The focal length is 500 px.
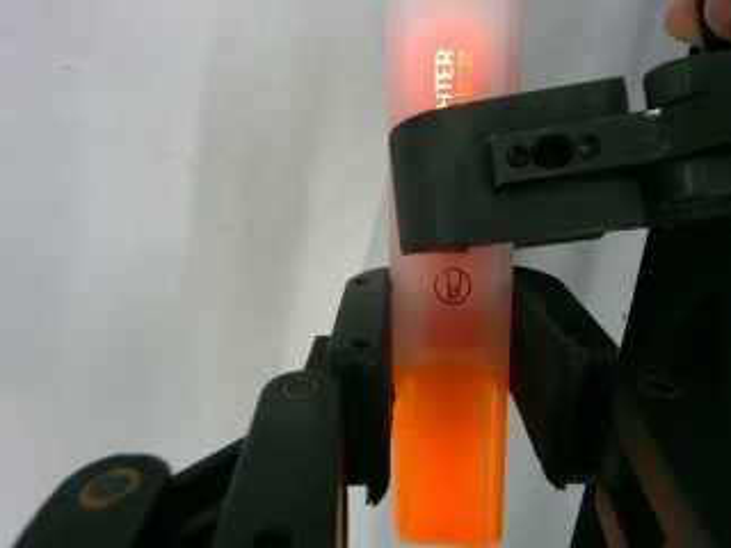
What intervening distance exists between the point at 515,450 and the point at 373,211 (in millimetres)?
121

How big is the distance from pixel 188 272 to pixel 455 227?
14.8cm

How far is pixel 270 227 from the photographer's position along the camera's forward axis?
192mm

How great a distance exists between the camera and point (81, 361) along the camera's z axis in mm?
196

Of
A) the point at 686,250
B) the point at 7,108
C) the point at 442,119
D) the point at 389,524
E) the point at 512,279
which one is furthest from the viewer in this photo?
the point at 686,250

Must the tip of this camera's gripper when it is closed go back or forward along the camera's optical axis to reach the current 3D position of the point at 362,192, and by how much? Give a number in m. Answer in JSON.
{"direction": "forward", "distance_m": 0.080}

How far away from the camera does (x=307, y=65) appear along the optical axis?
0.183 metres

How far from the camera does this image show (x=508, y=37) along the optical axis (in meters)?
0.072

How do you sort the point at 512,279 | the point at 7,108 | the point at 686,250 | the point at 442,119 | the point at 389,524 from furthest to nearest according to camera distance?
the point at 686,250
the point at 389,524
the point at 7,108
the point at 512,279
the point at 442,119

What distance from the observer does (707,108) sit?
5.7cm

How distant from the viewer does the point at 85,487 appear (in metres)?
0.057

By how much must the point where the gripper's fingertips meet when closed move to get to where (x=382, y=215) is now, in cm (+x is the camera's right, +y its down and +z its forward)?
(-1.3, -2.9, 8.2)

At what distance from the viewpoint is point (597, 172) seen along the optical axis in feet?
0.201

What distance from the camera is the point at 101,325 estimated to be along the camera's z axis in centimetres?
19.4

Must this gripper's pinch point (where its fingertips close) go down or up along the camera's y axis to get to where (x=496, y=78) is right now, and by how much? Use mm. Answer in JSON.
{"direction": "up", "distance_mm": 36}

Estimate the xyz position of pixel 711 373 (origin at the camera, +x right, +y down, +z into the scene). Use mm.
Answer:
(183, 53, 245)

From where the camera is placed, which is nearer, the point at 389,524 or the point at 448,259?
the point at 448,259

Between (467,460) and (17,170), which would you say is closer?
(467,460)

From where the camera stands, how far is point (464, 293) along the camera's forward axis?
0.257ft

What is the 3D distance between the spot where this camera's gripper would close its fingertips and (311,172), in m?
0.099

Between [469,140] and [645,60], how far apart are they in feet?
0.562

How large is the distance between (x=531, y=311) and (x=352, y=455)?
36mm

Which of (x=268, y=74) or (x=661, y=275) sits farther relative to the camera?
(x=661, y=275)

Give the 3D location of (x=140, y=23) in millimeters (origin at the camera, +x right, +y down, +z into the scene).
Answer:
(-78, -88, 178)

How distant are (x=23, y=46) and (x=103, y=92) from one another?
28 mm

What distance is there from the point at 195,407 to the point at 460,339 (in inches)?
6.00

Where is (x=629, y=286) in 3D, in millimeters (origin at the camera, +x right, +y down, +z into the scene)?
(113, 5, 203)
